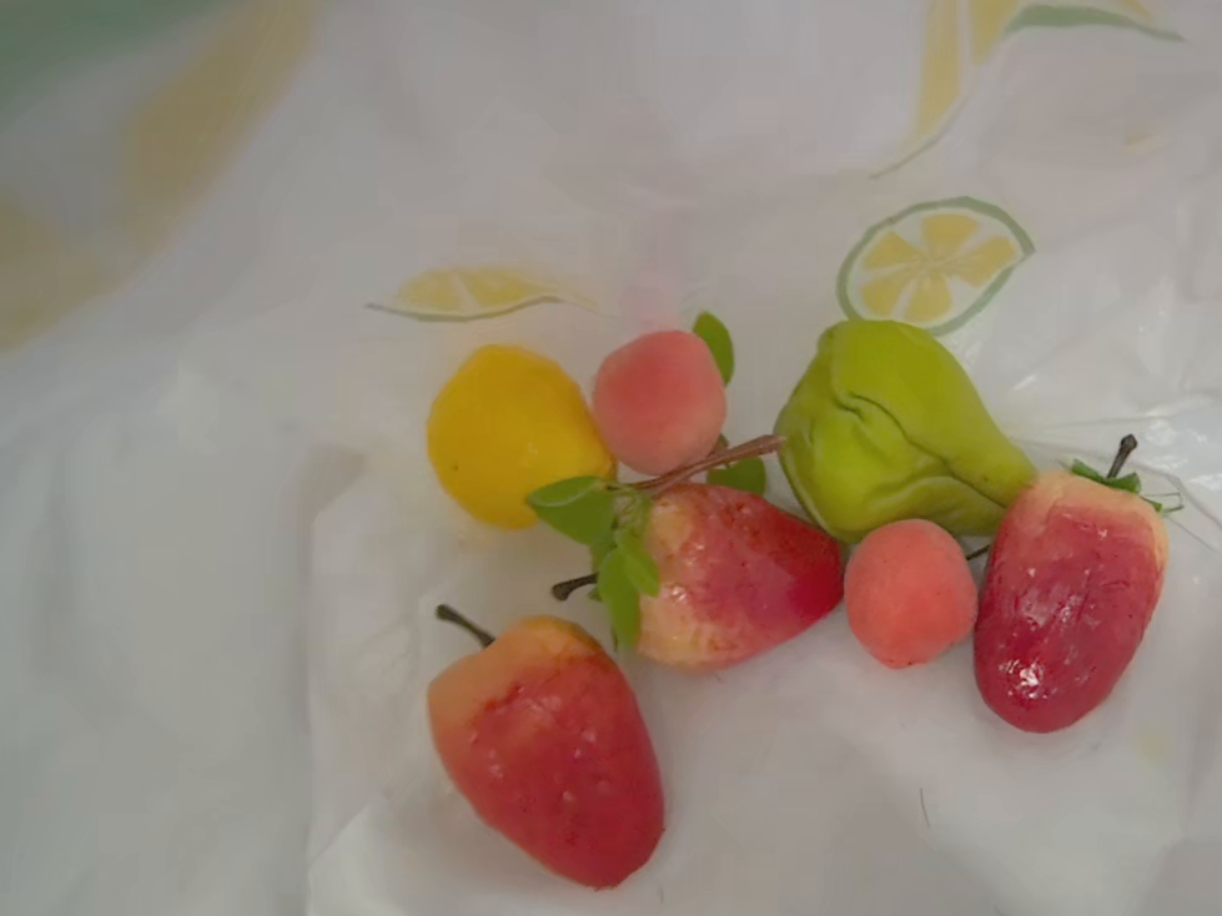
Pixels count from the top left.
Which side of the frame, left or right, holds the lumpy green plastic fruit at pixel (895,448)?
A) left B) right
B) right
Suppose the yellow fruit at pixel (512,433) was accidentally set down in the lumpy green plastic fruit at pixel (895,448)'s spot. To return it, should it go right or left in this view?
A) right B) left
B) left
